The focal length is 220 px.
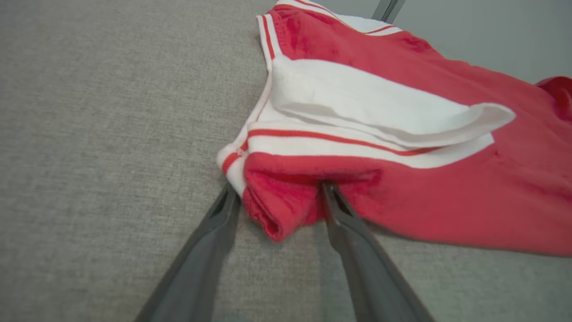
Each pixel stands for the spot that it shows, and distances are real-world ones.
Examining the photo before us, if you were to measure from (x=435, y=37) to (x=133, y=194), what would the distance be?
838 millimetres

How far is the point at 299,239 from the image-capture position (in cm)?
9.7

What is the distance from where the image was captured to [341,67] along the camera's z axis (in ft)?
0.424

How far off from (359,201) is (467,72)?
9.88 inches

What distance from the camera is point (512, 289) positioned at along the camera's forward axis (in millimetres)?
116

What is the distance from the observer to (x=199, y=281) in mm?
62

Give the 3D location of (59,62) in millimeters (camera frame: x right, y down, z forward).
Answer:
(-126, -61, 114)

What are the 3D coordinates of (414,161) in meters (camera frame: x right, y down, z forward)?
(0.073, -0.005, 0.123)

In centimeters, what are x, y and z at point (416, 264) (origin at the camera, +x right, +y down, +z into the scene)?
(6.5, 4.6, 10.7)

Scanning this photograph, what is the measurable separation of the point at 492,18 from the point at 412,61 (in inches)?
25.81

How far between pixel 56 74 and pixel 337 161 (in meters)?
0.152

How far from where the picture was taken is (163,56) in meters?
0.137

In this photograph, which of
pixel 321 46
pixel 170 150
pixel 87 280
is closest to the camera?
pixel 87 280

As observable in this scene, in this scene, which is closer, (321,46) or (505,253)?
(505,253)

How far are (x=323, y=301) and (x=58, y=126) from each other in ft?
0.456

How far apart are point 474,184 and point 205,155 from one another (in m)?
0.163

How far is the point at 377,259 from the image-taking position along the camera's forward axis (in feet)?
0.218

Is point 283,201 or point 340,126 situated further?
point 340,126

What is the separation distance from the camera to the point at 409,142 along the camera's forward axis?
12.3cm

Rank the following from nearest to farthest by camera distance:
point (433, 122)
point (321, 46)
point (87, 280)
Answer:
point (87, 280) → point (433, 122) → point (321, 46)

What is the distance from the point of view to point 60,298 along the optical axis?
6.6 centimetres

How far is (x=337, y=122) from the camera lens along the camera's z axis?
11.1cm

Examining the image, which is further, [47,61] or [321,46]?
[321,46]
